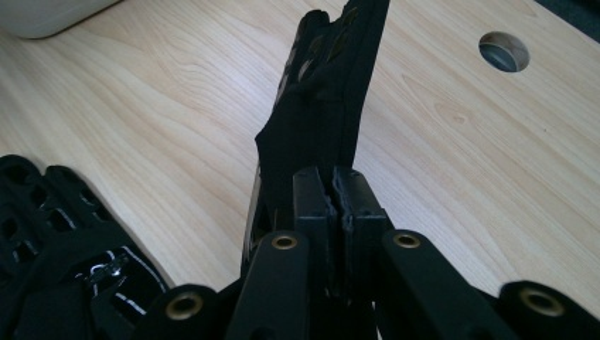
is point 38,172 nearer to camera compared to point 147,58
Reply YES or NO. YES
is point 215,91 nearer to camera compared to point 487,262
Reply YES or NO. NO
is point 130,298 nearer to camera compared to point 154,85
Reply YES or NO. YES
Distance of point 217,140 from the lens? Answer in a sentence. The distance from the camera to point 217,140 is 24.2cm.
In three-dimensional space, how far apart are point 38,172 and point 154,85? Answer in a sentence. The estimated distance from point 154,85 to point 38,172 is 10.3cm.
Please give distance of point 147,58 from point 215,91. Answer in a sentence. Point 147,58 and point 215,91 are 6.8cm apart.
